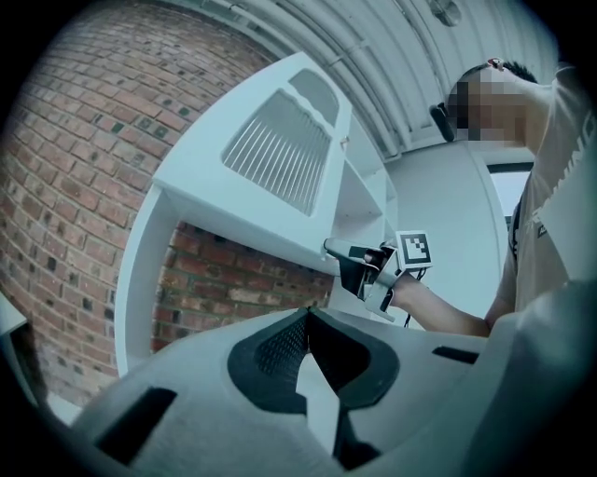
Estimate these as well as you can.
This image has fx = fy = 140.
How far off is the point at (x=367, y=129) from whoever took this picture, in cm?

100.3 centimeters

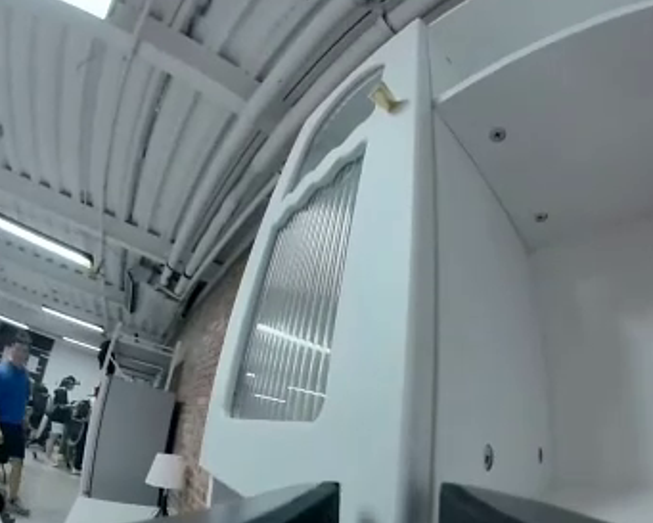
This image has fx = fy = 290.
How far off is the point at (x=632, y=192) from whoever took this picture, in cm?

22.5 centimeters

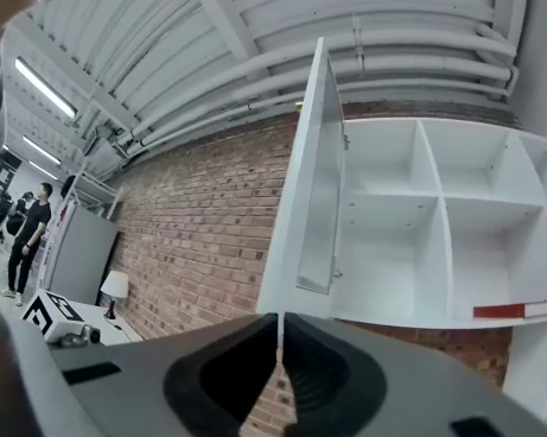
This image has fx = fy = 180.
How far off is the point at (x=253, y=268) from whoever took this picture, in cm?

83.2 centimeters

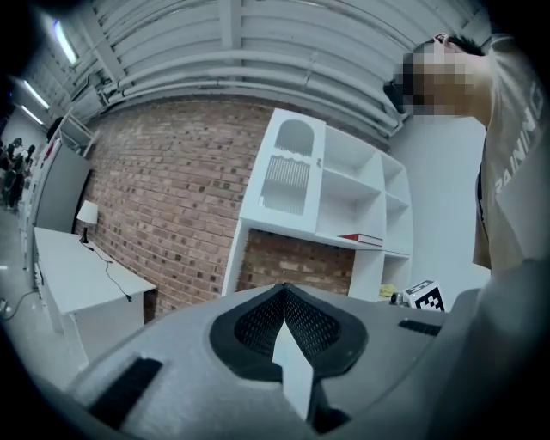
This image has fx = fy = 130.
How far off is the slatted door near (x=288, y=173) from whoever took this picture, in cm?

54.0 centimeters

